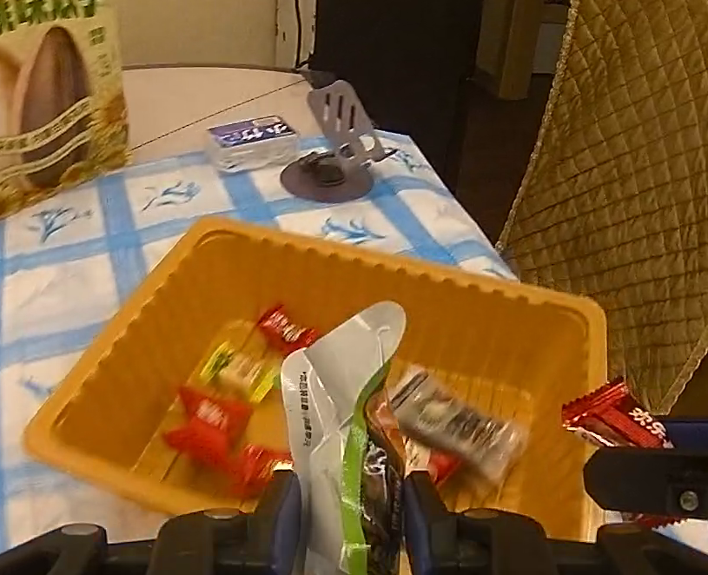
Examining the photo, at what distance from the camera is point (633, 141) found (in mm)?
813

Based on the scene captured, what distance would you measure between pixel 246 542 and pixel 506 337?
0.33m

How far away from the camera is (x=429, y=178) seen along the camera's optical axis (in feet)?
2.15

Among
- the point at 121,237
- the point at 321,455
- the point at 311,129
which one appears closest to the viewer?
the point at 321,455

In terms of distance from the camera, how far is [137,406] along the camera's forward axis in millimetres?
356

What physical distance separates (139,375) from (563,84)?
76.6 cm

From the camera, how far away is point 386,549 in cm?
12.9

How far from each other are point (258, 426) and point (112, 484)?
125 mm

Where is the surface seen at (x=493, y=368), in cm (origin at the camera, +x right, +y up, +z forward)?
(9.2, -5.3, 41.8)

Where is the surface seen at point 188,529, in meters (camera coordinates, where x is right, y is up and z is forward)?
(-0.025, -0.036, 0.091)

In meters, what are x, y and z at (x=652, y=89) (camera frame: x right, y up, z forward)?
(0.393, 0.267, 0.767)

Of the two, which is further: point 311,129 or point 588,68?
point 588,68

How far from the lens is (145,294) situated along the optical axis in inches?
14.66

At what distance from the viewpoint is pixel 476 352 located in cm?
41.6

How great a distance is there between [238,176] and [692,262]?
0.57m

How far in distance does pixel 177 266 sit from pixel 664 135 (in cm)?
66.2

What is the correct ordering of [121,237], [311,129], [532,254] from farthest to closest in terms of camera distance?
[532,254], [311,129], [121,237]

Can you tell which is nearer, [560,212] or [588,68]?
[588,68]

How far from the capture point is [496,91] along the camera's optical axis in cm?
286.7

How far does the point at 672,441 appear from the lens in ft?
0.58

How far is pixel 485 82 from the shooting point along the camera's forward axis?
290.3 cm

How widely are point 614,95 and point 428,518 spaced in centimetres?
85.0

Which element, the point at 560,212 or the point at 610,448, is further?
the point at 560,212
